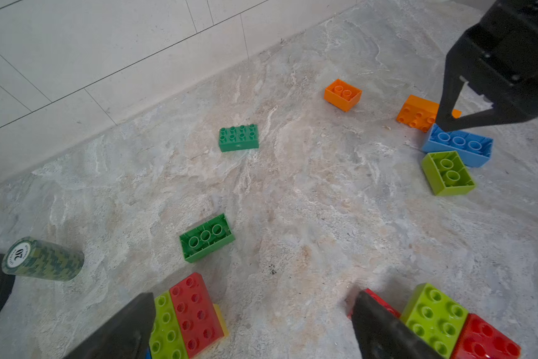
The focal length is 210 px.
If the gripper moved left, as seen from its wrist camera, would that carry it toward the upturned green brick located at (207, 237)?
yes
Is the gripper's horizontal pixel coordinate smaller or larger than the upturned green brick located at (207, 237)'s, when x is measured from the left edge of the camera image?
larger
